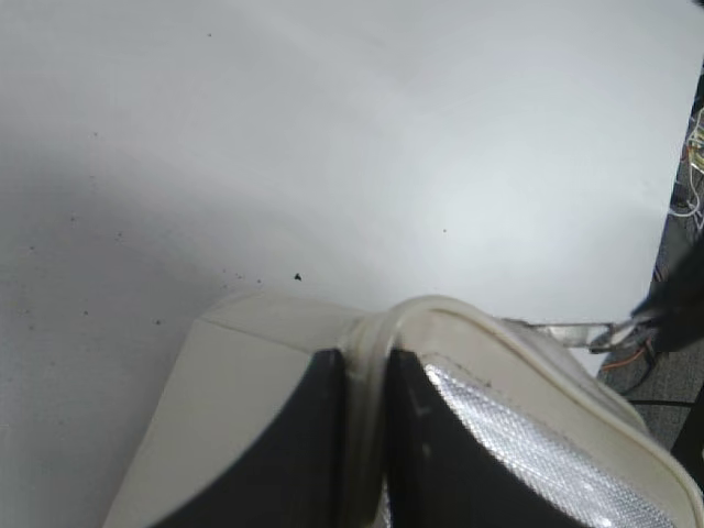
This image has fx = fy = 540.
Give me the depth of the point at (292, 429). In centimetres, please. roughly 8.5 centimetres
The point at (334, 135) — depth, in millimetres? roughly 296 millimetres
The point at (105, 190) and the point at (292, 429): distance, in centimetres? roughly 20.0 centimetres
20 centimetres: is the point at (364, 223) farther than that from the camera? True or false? true
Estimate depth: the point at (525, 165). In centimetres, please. roughly 34.4 centimetres
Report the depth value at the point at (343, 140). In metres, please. roughly 0.297 metres
